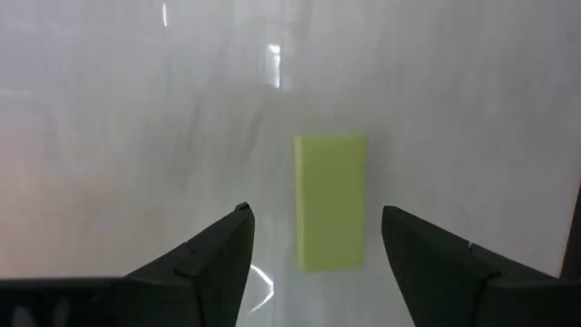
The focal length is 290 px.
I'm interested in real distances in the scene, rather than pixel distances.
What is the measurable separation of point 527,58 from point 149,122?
18.9cm

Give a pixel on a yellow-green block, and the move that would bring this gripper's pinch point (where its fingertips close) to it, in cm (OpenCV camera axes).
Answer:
(331, 202), offset (0.7, -0.3, 2.3)

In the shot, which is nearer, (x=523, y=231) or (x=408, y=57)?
(x=408, y=57)

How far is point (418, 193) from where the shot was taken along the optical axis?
0.15 metres

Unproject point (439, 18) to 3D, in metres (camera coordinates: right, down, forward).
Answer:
(0.070, -0.070, 0.139)

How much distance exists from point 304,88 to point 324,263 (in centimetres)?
8.2

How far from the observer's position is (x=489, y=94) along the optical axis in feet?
0.49

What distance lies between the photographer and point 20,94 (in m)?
0.12

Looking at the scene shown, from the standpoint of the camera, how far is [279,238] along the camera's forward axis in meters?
0.14

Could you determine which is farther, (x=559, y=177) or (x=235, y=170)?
(x=559, y=177)

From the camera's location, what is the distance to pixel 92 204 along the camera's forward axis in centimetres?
12.8

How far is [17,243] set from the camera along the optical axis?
0.13 metres

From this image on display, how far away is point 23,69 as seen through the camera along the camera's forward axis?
4.53 inches

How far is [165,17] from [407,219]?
0.12 m

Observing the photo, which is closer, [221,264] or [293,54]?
[221,264]

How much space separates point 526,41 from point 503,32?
0.01 m

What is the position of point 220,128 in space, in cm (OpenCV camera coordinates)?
(-3.3, -1.7, 13.1)

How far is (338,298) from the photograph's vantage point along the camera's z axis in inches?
6.19
